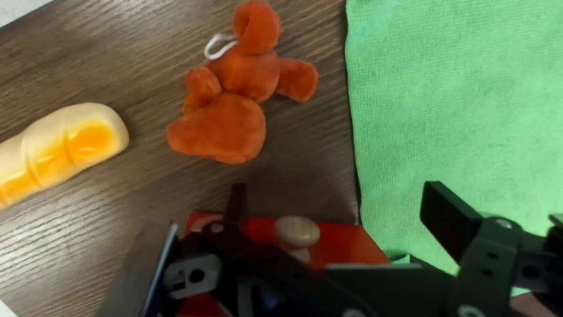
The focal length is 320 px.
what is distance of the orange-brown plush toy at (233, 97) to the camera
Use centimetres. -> 16.0 cm
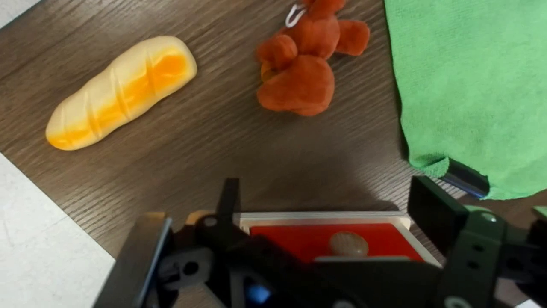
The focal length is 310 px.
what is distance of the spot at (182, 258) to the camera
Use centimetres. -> 11.0 cm
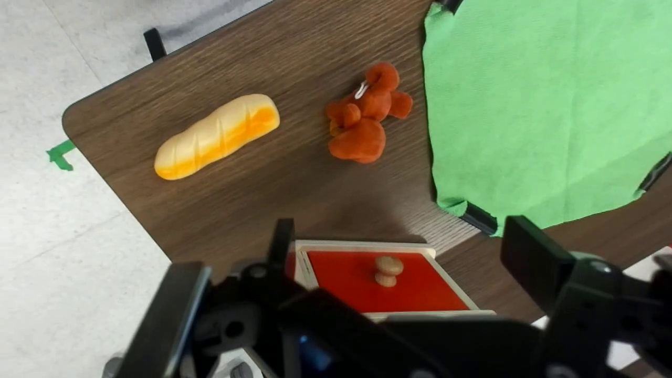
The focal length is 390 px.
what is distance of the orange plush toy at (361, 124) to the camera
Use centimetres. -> 29.6 cm
